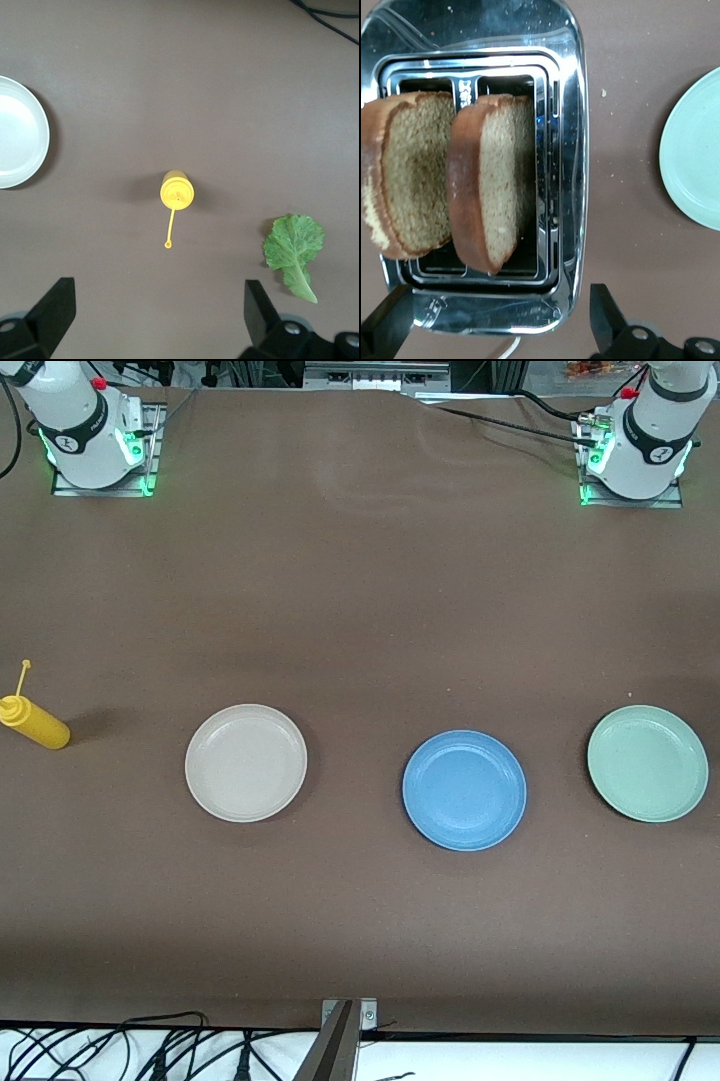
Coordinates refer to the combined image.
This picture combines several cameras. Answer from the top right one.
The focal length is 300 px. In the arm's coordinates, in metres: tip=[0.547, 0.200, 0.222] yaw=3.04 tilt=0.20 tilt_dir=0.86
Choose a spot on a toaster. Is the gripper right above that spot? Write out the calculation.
Toaster: at (568, 104)
Where the gripper would land: (513, 253)
Gap right in the picture: about 0.035 m
Gap up in the picture: about 0.098 m
Picture right, in the arm's axes = (cos(yaw), sin(yaw)) = (cos(3.04), sin(3.04)) = (-0.995, 0.101)
Picture up, in the arm's axes = (-sin(yaw), cos(yaw)) = (-0.101, -0.995)
Move = gap right * picture right + gap up * picture up = 0.035 * (-0.995, 0.101) + 0.098 * (-0.101, -0.995) = (-0.045, -0.094) m
New position = tip + move = (0.547, 0.200) + (-0.045, -0.094) = (0.502, 0.106) m
Length of the move = sqrt((-0.045)^2 + (-0.094)^2) = 0.104 m
Lined up (within 0.02 m)? 0.104 >= 0.02, so no
